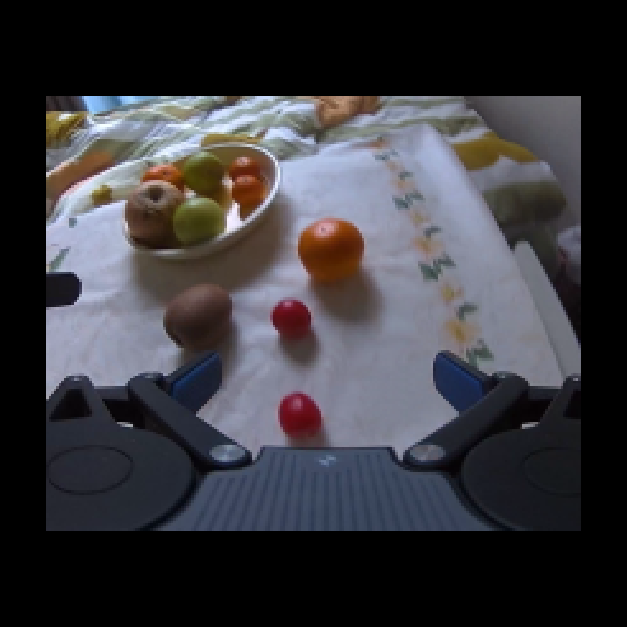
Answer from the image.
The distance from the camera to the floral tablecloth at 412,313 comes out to 279 millimetres.
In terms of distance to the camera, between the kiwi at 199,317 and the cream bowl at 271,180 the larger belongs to the cream bowl.
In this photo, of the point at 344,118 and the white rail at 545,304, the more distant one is the point at 344,118.
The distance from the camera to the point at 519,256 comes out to 267 millimetres.
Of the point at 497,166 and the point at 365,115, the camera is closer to the point at 497,166.
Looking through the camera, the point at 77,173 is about 772 millimetres away.
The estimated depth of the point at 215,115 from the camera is 940 millimetres.
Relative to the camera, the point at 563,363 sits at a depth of 215 millimetres.
